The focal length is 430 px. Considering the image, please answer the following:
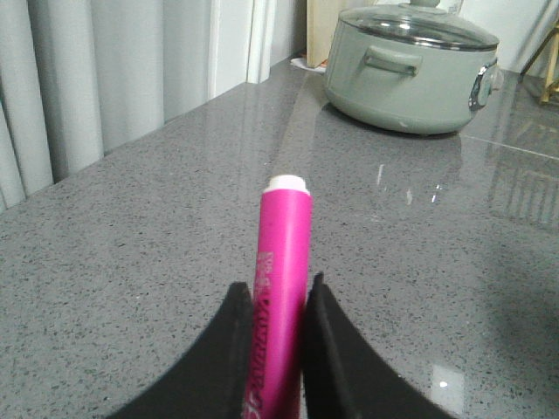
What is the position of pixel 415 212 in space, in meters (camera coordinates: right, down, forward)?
(0.143, 0.022, 0.456)

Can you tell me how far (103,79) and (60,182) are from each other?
0.405 feet

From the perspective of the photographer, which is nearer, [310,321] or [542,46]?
[310,321]

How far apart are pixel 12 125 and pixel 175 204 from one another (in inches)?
6.08

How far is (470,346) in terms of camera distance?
309 mm

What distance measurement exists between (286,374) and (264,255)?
0.03 m

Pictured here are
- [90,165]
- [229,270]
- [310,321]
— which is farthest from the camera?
[90,165]

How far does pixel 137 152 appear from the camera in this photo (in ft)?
1.61

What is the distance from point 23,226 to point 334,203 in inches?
11.21

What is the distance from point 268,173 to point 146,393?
16.81 inches

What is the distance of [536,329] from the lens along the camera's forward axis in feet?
1.09

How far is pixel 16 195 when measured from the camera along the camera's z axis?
1.299ft

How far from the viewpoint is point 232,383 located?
0.07 metres

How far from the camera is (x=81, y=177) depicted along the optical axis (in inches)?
16.93

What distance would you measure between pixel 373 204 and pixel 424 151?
0.18 meters

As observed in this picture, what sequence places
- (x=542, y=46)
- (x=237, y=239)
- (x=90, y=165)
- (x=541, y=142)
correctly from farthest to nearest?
(x=542, y=46), (x=541, y=142), (x=90, y=165), (x=237, y=239)

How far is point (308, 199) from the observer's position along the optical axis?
123 millimetres

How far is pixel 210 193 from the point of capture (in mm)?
436

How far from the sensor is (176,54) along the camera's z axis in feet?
1.90

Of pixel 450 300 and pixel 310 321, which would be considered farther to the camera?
pixel 450 300

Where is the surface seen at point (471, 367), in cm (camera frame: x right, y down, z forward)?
(12.9, 11.9, 29.5)

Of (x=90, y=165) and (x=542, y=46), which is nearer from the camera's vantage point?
(x=90, y=165)

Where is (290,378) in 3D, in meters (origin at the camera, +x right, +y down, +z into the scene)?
(0.002, 0.044, 0.102)
